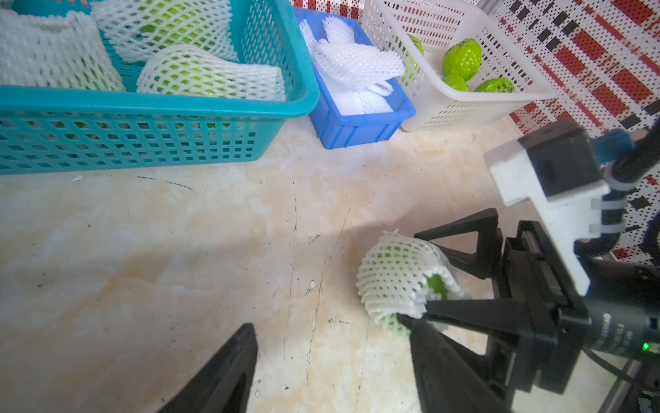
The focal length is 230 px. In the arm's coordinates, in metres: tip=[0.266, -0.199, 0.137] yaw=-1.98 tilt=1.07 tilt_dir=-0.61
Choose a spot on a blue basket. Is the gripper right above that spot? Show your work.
Blue basket: pixel (342, 131)
Where the gripper would land: (282, 348)
Offset right in the picture ≈ 0.040 m
Offset up in the picture ≈ 0.214 m
Picture right, in the arm's axes = (cos(yaw), sin(yaw)) = (cos(-1.98), sin(-1.98)) = (-0.398, -0.917)
Picture up, in the arm's axes = (-sin(yaw), cos(yaw)) = (0.917, -0.398)
Move = offset right × picture right + offset up × picture up = 0.040 × (-0.398, -0.917) + 0.214 × (0.917, -0.398) = (0.180, -0.122) m
Goal = tip + move = (0.266, -0.199) + (0.180, -0.122) = (0.446, -0.321) m
Distance to move = √(0.180² + (-0.122)²) = 0.217 m
Lined up (within 0.02 m)? 0.217 ≥ 0.02, so no
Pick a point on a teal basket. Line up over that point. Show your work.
Teal basket: pixel (65, 129)
Where the gripper would land: (282, 348)
Offset right in the picture ≈ -0.158 m
Offset up in the picture ≈ 0.104 m
Picture right, in the arm's axes = (cos(yaw), sin(yaw)) = (cos(-1.98), sin(-1.98)) = (-0.398, -0.917)
Picture up, in the arm's axes = (-sin(yaw), cos(yaw)) = (0.917, -0.398)
Move = offset right × picture right + offset up × picture up = -0.158 × (-0.398, -0.917) + 0.104 × (0.917, -0.398) = (0.158, 0.103) m
Goal = tip + move = (0.266, -0.199) + (0.158, 0.103) = (0.424, -0.096) m
Distance to move = √(0.158² + 0.103²) = 0.189 m
Already lined up (within 0.02 m)? 0.189 ≥ 0.02, so no
